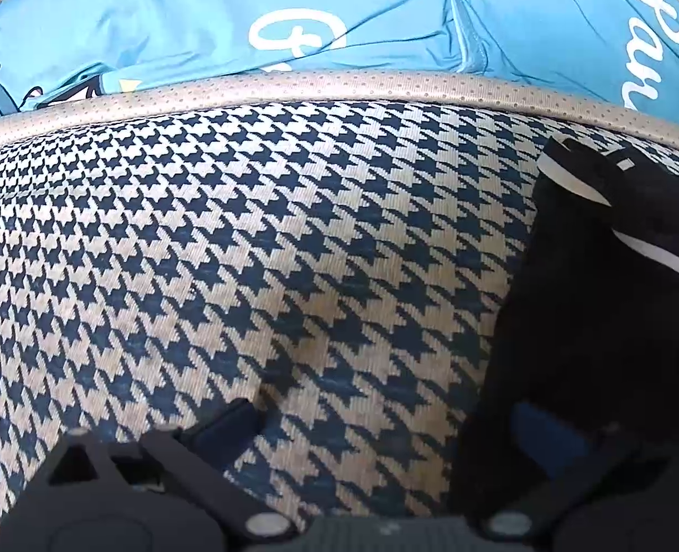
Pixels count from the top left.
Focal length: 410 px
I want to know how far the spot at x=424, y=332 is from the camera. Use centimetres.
16.7 cm
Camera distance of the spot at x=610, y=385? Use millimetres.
126 mm
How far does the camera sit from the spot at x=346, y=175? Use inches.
9.0 in
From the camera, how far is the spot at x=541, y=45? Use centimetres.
25.4 cm
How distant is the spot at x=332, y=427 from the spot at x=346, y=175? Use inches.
5.5 in
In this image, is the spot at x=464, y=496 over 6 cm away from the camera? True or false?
true
